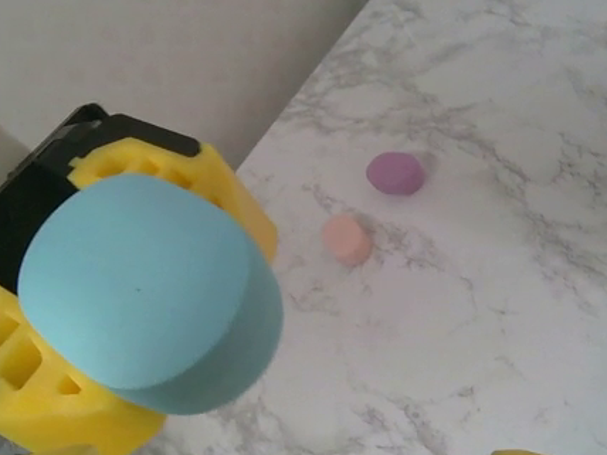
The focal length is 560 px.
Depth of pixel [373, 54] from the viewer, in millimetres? Approx. 753 mm
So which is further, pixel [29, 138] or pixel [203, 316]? Pixel [29, 138]
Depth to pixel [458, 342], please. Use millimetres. Approx. 458 mm
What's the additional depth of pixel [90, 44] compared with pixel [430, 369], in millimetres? Approx. 224 mm
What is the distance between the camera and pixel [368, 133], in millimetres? Approx. 669 mm
